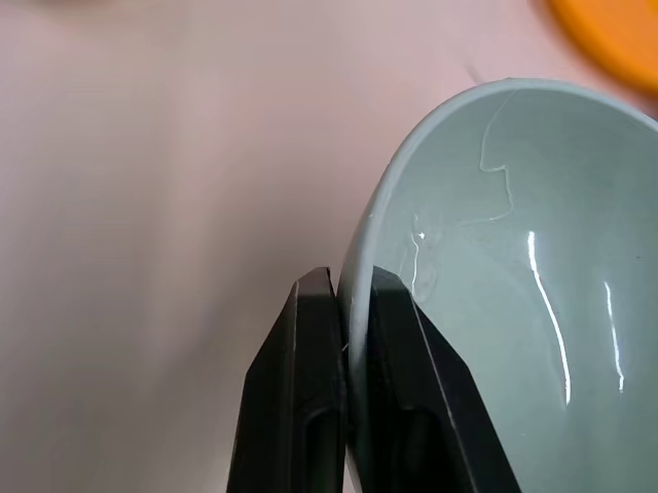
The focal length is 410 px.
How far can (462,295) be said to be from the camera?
0.14 m

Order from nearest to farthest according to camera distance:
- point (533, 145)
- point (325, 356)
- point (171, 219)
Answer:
point (325, 356), point (533, 145), point (171, 219)

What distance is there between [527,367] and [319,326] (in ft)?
0.36

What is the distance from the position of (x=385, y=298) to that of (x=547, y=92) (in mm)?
72

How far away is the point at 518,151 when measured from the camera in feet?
0.40

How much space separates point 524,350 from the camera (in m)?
0.14

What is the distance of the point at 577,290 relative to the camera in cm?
14.8

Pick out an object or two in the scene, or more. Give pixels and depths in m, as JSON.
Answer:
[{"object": "bowl", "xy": [494, 258], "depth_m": 0.140}]

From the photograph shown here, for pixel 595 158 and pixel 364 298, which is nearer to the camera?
pixel 364 298

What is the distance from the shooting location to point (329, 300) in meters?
0.07

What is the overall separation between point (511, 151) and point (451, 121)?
3.7 centimetres

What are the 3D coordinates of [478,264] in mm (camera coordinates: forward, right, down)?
(138, 53, 6)

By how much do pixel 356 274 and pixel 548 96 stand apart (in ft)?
0.24

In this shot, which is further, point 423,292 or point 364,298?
point 423,292

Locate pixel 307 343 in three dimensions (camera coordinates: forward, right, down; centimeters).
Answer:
(6.3, -0.2, 1.5)

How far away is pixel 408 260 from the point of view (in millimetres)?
125

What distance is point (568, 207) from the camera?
13.9cm

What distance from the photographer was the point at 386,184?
7.6 cm
